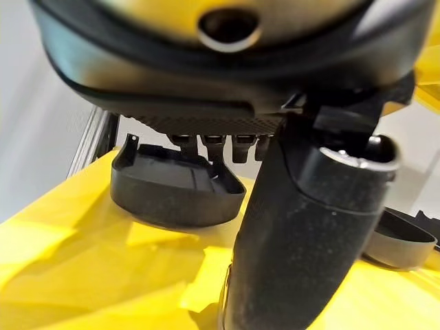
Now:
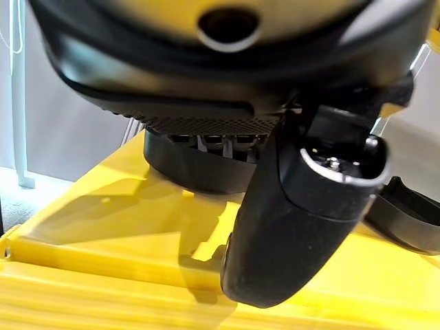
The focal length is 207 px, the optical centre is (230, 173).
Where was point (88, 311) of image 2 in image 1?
out of view
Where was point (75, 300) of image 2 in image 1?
out of view
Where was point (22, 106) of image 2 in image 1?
out of view
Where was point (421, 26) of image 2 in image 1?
on the gripper
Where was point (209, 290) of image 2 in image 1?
out of view
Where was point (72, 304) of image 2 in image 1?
out of view
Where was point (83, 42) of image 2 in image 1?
on the gripper
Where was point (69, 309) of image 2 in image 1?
out of view
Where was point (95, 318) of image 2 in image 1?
out of view
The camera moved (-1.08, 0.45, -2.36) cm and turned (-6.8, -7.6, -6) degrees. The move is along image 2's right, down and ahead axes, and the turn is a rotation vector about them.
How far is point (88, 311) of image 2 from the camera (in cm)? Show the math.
Same point in image 1: out of view, so can't triangulate
Depth ≈ 9.4 cm
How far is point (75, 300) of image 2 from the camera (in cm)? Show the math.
Same point in image 1: out of view, so can't triangulate
Depth ≈ 9.5 cm
